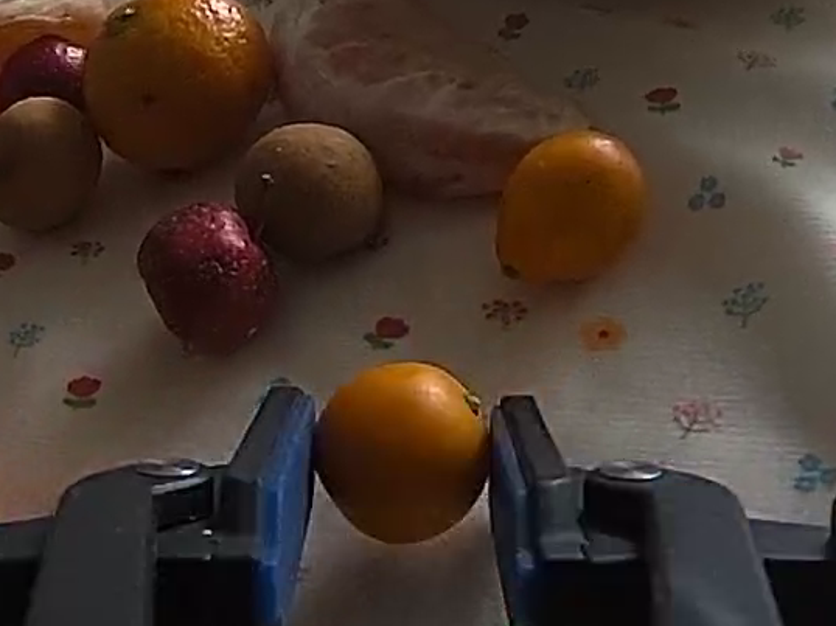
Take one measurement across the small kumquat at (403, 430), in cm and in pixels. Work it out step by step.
Real span: about 2.2 cm
Endpoints: (403, 361), (403, 544)
Span in the image = 544 - 361 = 183 px
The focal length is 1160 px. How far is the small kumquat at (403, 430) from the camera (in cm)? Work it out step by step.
Distance from the camera = focal length * real span / span in the image = 1160 * 2.2 / 183 = 13.9 cm
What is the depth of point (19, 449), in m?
0.190
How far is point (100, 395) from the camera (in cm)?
19.8
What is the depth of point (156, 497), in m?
0.093
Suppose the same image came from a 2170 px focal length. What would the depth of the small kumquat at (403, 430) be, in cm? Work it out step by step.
Distance from the camera = focal length * real span / span in the image = 2170 * 2.2 / 183 = 26.1 cm
